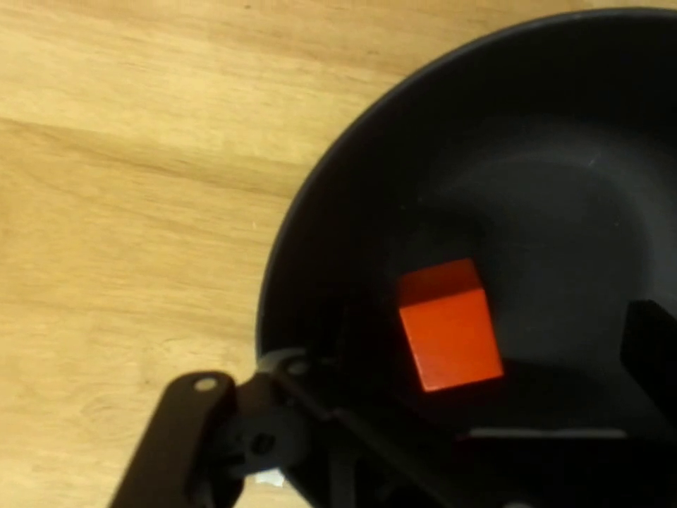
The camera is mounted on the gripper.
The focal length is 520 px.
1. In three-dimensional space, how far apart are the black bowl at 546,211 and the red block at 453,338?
I get 0.059m.
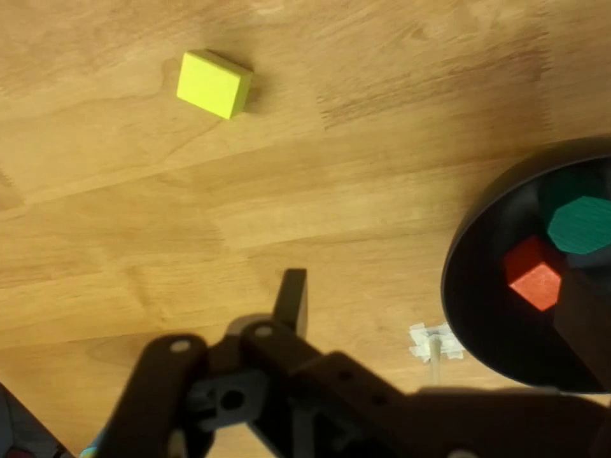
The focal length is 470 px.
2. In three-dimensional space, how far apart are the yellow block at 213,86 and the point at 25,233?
I get 0.263m.
